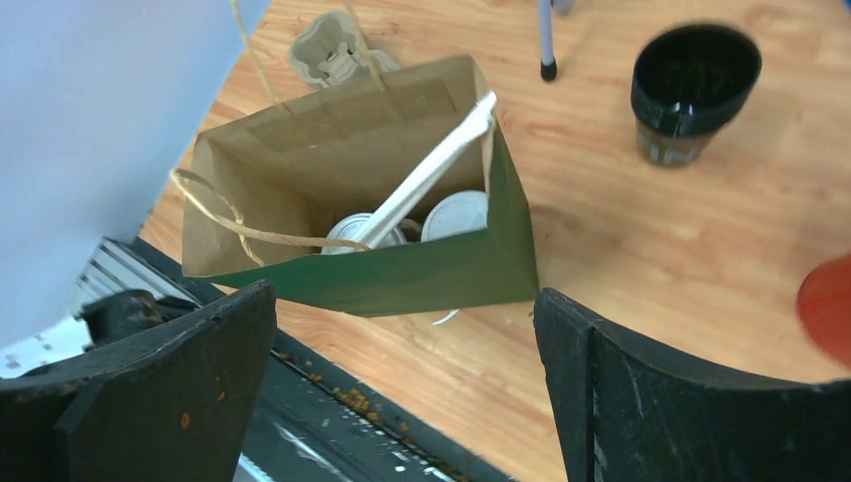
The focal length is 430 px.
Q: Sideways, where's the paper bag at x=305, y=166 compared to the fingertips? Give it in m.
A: About 0.094 m to the left, I think.
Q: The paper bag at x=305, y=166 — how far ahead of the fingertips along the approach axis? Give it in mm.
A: Estimated 203 mm.
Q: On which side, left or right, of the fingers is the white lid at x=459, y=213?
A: The answer is right.
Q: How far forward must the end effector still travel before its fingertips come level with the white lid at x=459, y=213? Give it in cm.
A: I'd say 19.4 cm.
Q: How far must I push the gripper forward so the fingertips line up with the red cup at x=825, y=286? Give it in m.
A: Approximately 0.111 m.
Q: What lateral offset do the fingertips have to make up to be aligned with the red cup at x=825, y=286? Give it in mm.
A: Roughly 333 mm to the right.
